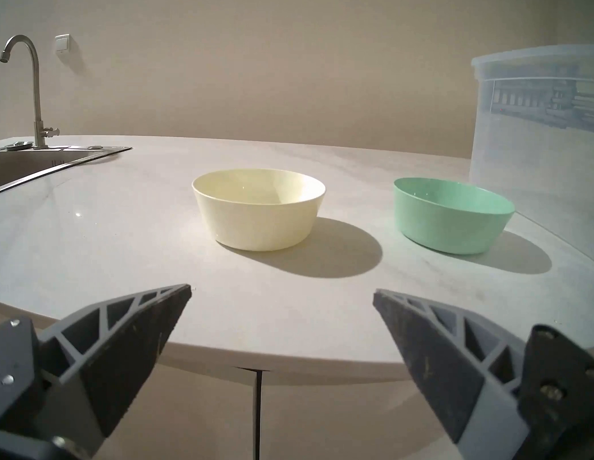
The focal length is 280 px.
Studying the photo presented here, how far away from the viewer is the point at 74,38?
0.922 metres

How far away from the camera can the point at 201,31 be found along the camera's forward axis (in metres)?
0.961

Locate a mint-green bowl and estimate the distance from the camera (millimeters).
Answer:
[451,218], 227 millimeters

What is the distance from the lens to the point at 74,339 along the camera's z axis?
0.212 ft

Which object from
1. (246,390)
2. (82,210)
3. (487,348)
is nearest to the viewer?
(487,348)

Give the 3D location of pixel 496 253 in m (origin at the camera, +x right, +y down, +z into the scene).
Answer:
(0.195, 0.024, 0.259)

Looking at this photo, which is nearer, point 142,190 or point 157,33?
point 142,190

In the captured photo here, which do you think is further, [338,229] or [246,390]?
[338,229]

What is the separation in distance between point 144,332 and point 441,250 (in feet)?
0.804

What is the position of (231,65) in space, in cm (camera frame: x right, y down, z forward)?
(-25.5, -65.3, 102.2)

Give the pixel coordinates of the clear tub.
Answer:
[550,168]

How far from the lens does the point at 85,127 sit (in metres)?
1.086

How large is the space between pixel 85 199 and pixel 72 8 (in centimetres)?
128.5

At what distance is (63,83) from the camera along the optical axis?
99.7 cm

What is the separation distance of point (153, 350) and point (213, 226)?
0.485 ft

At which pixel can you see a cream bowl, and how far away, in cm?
(258,207), 19.6 cm

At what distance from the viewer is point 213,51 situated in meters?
0.996

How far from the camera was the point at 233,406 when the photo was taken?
0.488ft

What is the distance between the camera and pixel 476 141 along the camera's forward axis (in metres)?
0.475

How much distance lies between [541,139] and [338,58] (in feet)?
2.972
